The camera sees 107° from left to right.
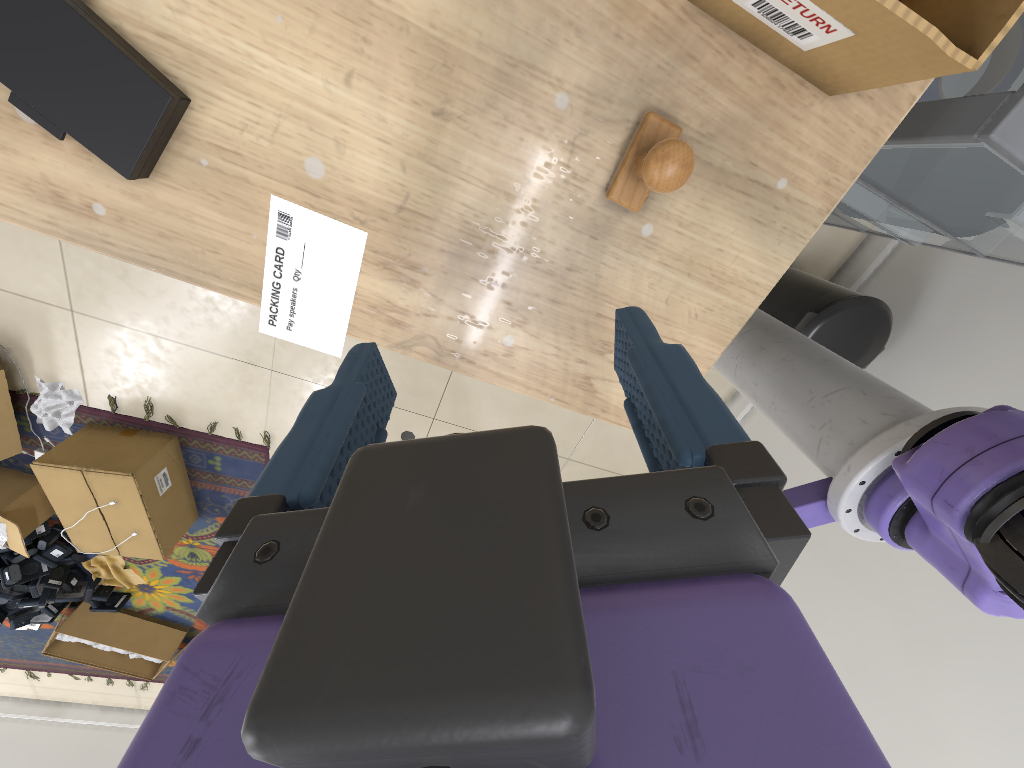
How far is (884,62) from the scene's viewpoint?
0.223m

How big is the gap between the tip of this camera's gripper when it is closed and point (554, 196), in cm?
21.3

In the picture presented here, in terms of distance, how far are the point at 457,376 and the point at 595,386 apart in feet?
3.410

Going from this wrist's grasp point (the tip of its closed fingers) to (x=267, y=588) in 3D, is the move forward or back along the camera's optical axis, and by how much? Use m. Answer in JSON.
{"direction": "back", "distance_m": 0.093}

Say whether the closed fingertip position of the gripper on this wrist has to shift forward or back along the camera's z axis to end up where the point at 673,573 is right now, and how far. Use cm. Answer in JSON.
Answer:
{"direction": "back", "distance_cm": 10.0}

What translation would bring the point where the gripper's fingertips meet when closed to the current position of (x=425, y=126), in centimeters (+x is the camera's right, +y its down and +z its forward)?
(-5.9, -18.0, 12.6)

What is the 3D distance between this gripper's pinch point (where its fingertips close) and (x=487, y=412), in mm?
1347

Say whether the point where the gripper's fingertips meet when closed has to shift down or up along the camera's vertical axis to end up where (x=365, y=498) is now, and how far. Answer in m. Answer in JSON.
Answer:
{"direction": "down", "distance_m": 0.027}

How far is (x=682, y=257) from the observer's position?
13.44 inches

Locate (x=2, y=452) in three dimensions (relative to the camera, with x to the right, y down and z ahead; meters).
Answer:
(-1.824, 0.245, 1.359)

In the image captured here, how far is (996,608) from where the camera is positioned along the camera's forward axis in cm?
29.5

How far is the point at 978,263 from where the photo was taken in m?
0.936

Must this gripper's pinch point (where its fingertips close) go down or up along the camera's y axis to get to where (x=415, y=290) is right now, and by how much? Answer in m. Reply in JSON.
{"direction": "up", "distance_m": 0.073}

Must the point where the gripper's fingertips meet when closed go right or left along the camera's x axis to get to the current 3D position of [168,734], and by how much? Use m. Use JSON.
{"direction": "left", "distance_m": 0.040}

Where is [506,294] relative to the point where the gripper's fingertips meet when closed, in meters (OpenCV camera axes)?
(0.001, -0.071, 0.195)

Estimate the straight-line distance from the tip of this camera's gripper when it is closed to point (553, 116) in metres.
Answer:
0.228

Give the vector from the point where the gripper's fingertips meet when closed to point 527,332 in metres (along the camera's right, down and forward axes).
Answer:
(0.021, -0.038, 0.215)

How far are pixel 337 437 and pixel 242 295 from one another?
316 mm

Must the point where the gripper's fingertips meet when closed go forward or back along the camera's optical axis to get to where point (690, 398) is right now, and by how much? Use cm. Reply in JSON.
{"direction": "back", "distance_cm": 5.8}

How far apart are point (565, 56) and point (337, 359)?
127.6 cm
